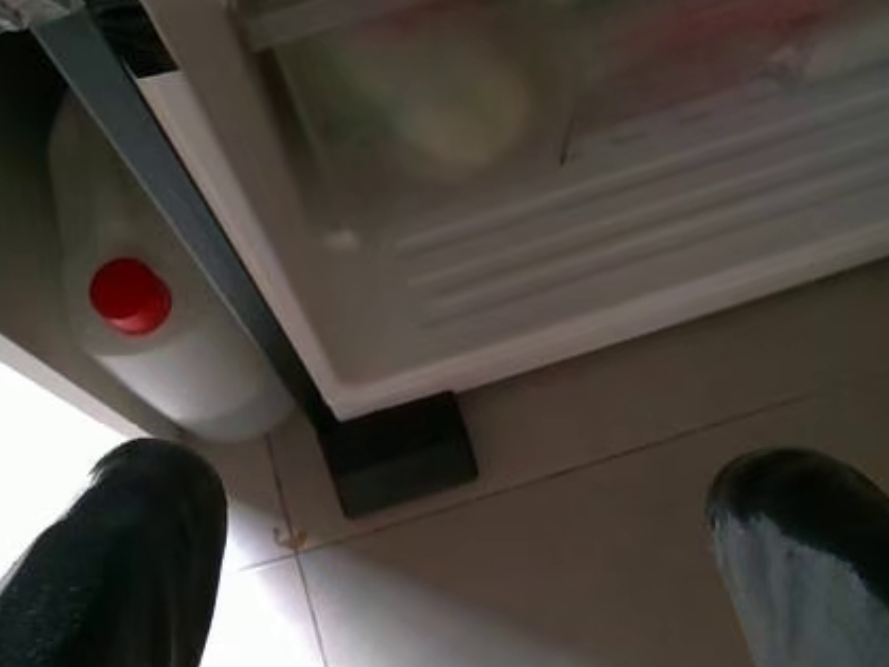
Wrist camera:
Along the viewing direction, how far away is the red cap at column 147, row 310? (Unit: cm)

48.1 centimetres.

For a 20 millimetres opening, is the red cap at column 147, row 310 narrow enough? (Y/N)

N.

